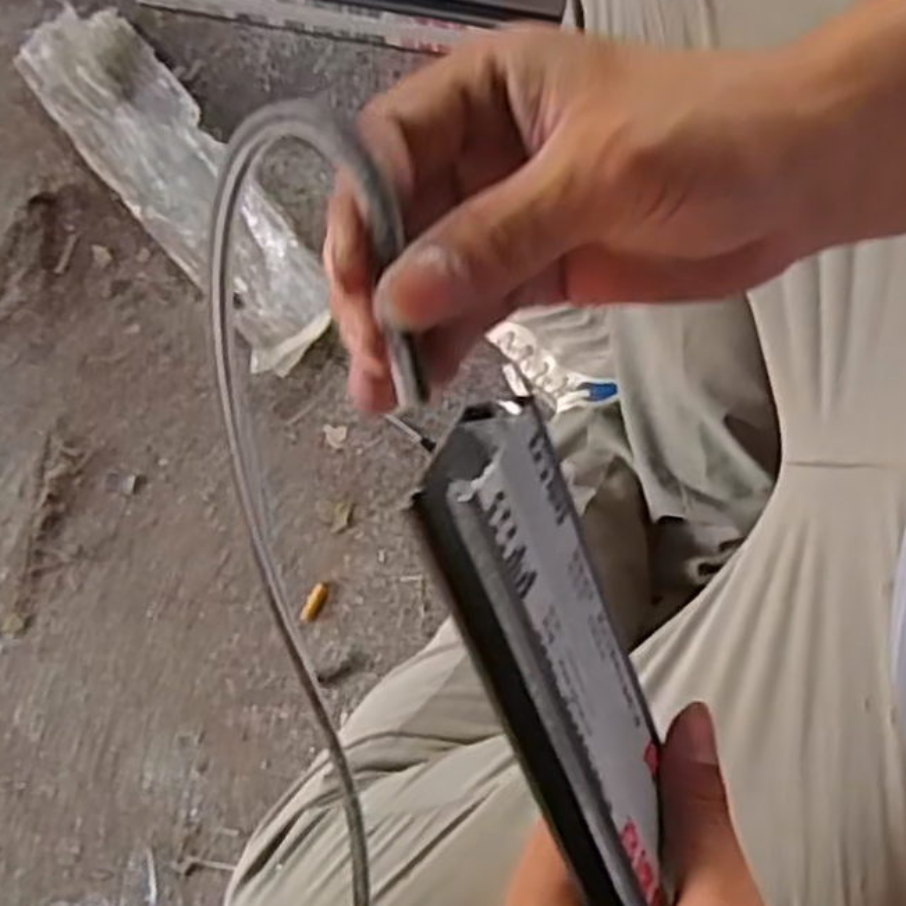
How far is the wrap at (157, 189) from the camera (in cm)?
84.2
